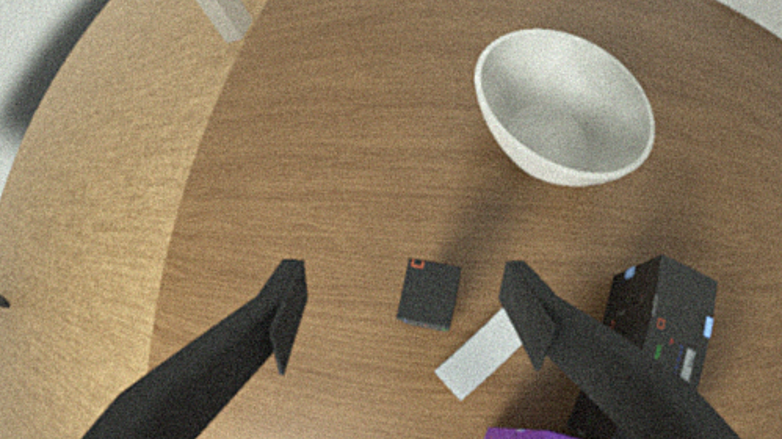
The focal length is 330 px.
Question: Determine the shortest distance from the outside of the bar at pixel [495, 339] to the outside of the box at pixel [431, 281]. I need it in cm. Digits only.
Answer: 1.3

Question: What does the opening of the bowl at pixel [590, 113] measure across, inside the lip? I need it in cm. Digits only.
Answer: 11.5

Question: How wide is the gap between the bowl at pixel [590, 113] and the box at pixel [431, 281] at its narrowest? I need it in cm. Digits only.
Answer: 7.2

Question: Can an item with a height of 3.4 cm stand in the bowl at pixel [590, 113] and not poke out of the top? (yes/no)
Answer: yes

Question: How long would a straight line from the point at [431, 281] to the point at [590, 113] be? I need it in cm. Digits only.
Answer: 19.0

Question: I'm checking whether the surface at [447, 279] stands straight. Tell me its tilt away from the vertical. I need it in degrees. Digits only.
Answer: 90

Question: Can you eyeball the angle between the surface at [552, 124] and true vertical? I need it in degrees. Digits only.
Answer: 90

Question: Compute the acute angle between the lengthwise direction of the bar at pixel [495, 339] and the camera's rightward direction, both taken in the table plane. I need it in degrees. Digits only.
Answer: 41

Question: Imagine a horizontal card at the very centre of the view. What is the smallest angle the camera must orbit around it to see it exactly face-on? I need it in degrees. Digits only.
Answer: 22

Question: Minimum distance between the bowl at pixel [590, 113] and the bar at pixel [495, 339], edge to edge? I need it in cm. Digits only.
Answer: 6.6

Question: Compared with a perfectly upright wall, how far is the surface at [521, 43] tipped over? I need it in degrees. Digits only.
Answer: 15

